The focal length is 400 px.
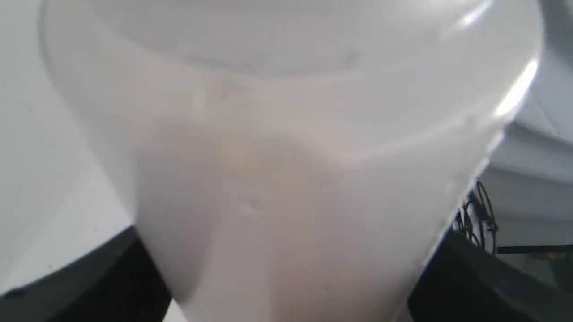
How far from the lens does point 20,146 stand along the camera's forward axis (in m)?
0.270

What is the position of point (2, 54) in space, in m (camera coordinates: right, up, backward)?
(-0.191, 0.065, -0.269)

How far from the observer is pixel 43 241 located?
0.269 m

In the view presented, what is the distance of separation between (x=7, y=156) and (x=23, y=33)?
89mm

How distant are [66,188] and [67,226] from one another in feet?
0.086

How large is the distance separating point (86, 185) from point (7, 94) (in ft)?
0.262

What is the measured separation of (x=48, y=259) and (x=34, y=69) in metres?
0.133

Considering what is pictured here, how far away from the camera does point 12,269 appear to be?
25.2 centimetres

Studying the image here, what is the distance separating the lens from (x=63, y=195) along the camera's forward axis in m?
0.285

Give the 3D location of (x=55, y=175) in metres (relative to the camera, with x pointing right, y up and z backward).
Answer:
(-0.163, -0.017, -0.284)

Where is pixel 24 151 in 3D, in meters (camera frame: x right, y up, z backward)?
(-0.177, 0.000, -0.271)

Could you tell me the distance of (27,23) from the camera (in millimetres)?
285

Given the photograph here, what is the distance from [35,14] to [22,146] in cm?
9.8

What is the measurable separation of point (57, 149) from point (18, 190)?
3.8cm

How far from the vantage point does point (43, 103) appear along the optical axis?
286 millimetres

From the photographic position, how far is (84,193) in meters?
0.296

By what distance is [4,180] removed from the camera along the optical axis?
0.850 ft

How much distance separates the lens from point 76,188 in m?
0.293
